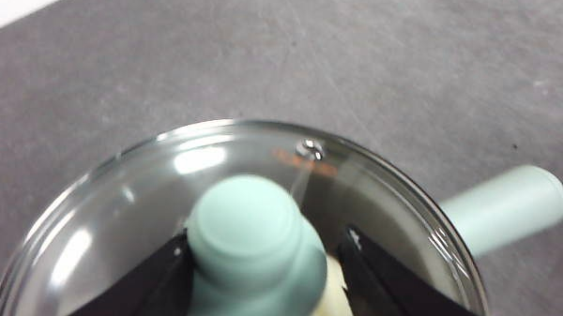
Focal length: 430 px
### please estimate depth for the lid knob at pixel x=255, y=255
Roughly is fine.
11 cm or so.

